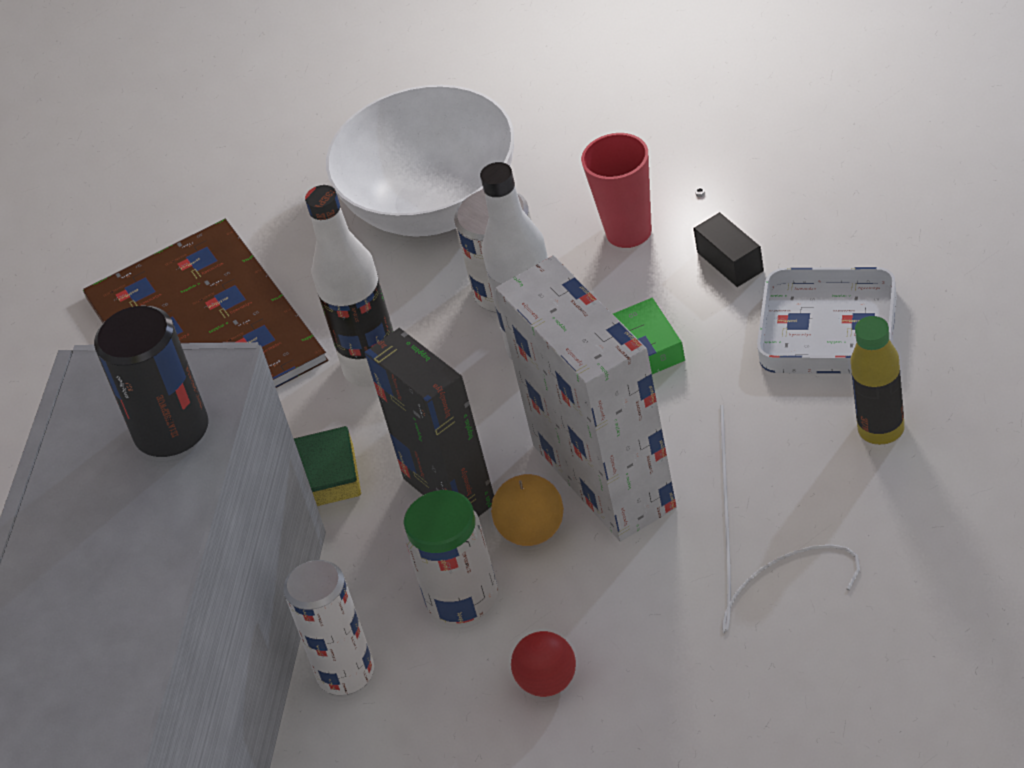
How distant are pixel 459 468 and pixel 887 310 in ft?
1.505

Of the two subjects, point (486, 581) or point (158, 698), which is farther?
point (486, 581)

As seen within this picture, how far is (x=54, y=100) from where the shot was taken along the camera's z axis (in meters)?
2.898

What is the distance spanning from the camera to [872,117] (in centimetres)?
264.8

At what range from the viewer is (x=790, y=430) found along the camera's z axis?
237.6 centimetres

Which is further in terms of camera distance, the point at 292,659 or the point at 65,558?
the point at 292,659

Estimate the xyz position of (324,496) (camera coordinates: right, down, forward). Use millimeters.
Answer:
(-177, 106, 2401)

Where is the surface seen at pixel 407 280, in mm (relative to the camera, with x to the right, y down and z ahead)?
(-107, -106, 2600)

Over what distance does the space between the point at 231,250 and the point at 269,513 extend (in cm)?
51.0

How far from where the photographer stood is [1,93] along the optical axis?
2.923m

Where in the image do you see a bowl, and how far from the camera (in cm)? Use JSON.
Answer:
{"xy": [417, 156], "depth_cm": 270.6}

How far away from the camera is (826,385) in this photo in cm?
240.7

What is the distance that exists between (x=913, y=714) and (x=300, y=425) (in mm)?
688

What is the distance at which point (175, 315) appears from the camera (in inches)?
102.51

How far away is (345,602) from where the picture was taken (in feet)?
7.149

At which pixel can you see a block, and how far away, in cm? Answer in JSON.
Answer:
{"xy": [728, 249], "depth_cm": 250.1}

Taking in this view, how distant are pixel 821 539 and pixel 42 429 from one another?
27.37 inches

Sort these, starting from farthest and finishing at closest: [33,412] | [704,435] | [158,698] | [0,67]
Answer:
[0,67] > [33,412] > [704,435] > [158,698]

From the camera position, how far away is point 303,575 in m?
2.180
